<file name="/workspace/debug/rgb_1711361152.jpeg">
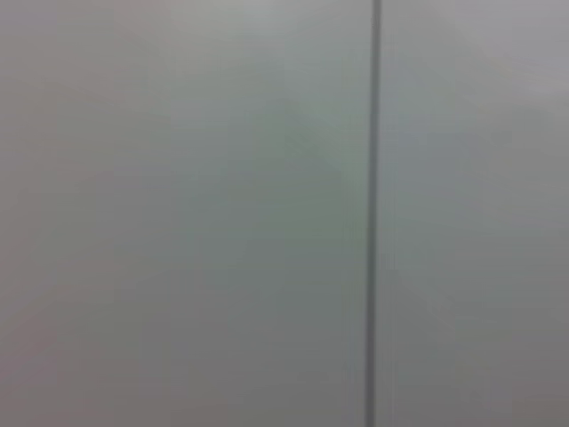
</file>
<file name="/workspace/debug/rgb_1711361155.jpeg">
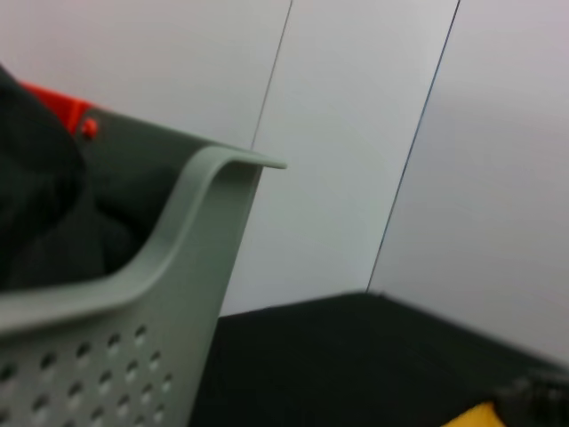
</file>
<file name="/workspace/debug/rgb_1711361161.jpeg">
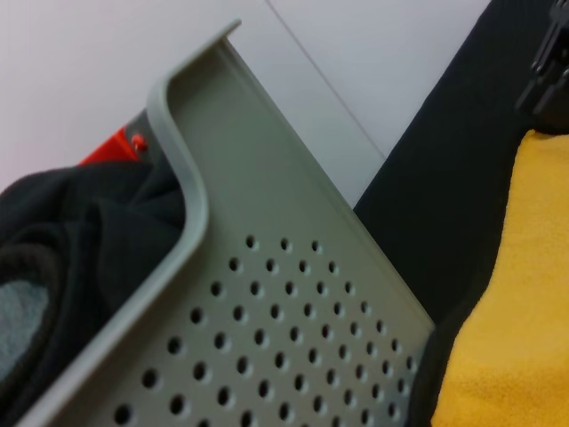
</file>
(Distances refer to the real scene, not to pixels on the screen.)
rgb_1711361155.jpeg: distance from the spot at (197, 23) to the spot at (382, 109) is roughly 36.4 centimetres
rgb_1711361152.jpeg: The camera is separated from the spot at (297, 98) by 47.2 centimetres.
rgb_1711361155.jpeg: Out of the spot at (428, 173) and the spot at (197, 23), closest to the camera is the spot at (197, 23).
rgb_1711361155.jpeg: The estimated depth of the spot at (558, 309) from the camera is 77.3 centimetres.
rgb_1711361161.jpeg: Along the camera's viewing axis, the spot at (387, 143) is 57.5 centimetres out.
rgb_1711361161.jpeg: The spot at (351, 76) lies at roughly 56.5 centimetres from the camera.
